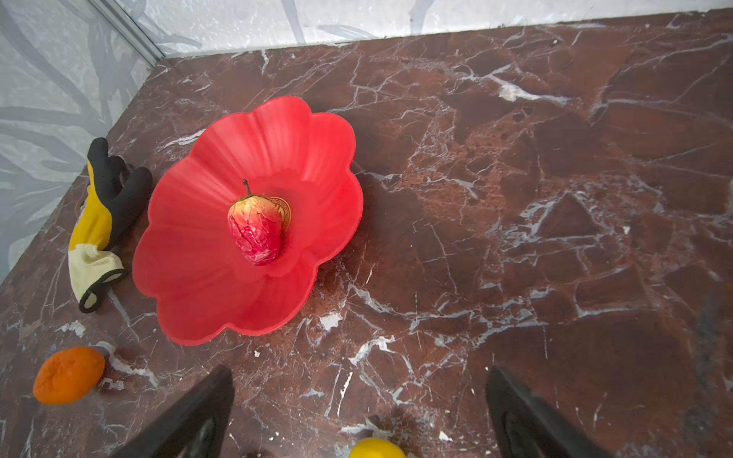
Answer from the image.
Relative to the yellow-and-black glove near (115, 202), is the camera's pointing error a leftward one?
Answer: no
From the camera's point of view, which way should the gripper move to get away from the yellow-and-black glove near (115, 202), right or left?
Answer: right
